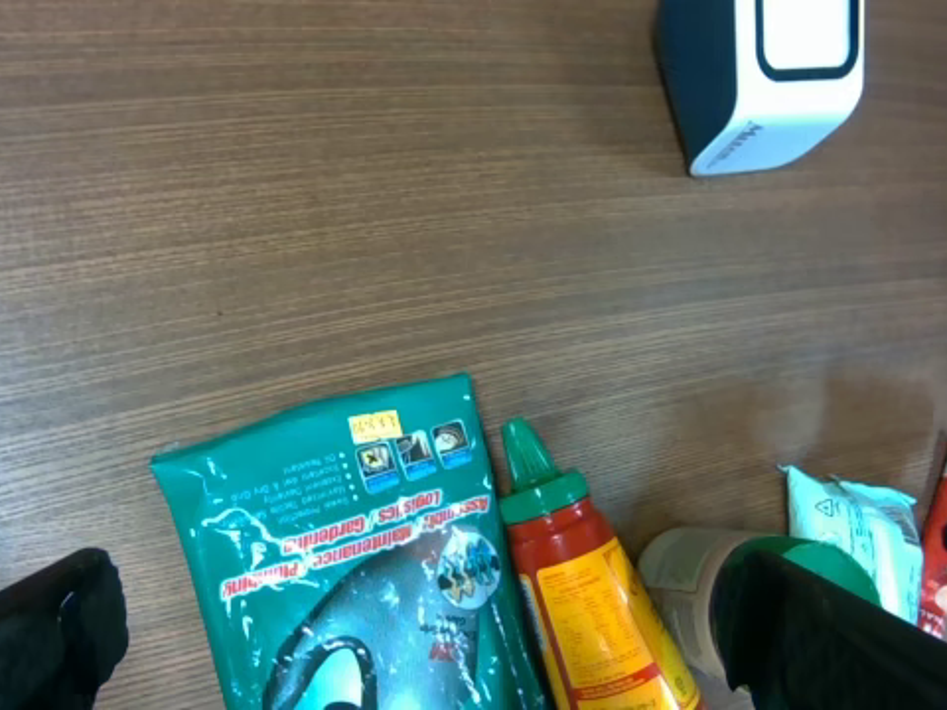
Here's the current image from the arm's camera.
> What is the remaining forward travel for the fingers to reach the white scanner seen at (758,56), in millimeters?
281 millimeters
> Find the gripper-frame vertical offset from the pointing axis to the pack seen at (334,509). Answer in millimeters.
99 millimeters down
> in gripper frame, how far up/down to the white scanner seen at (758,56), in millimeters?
68 millimeters up
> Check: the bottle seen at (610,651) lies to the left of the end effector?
No
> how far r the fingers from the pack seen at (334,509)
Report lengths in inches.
6.8 inches
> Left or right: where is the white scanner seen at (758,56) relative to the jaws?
Right
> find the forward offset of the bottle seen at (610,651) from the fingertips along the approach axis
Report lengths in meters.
0.106 meters
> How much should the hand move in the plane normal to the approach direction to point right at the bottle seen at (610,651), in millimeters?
73 millimeters right, 146 millimeters down
